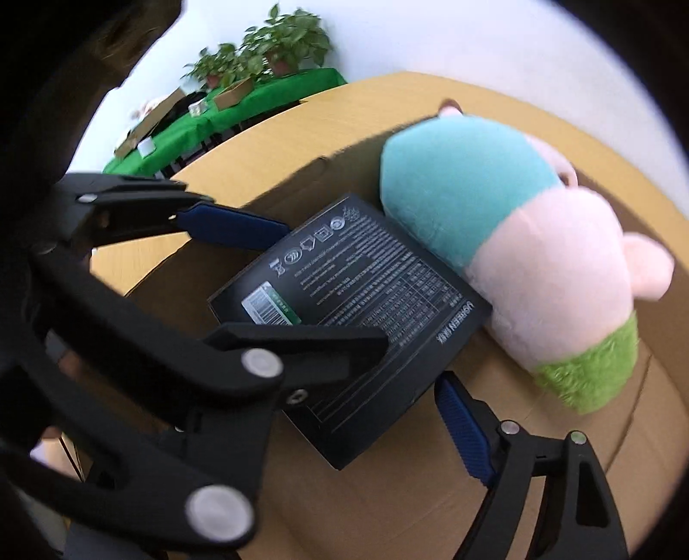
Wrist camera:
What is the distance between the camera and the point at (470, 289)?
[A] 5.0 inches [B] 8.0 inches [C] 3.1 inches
A
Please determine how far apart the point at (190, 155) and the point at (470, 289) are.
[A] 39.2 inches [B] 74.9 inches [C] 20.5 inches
A
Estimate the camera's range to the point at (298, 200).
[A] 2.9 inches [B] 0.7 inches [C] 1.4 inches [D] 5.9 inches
D
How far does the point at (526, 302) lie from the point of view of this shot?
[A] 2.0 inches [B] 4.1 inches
B
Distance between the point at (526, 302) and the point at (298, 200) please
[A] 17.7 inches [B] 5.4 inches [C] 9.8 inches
B
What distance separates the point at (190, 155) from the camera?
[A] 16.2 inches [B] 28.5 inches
B
